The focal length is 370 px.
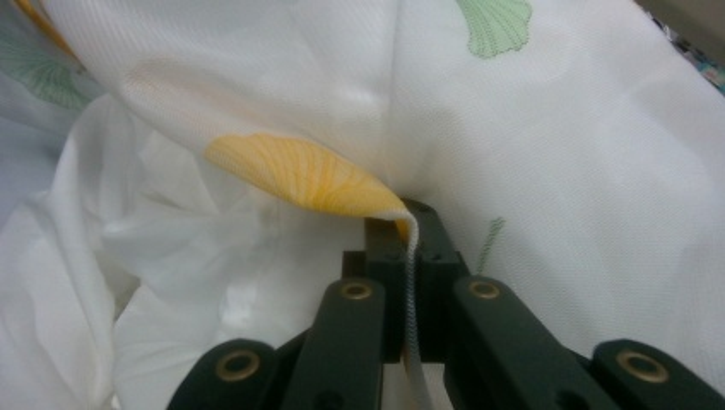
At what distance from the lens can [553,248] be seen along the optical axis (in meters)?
0.10

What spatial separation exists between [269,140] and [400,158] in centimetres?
3.7

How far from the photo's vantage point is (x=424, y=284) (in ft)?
0.26

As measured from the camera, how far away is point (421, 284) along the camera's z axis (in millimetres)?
78

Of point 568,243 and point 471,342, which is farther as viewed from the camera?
point 568,243

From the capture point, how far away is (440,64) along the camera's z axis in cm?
9.5

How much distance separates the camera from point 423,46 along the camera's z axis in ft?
0.31

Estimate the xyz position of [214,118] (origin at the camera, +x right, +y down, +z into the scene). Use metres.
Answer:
(-0.037, -0.022, 0.094)

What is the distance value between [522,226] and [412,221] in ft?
0.10

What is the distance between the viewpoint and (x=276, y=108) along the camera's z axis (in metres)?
0.09

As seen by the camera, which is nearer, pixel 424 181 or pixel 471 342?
pixel 471 342

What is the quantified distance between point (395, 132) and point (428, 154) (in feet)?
0.04

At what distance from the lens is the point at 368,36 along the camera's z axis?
92mm

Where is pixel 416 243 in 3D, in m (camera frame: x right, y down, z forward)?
(0.012, 0.009, 0.085)

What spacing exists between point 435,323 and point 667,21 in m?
2.00

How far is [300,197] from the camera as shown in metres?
0.10

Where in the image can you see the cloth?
[565,161]
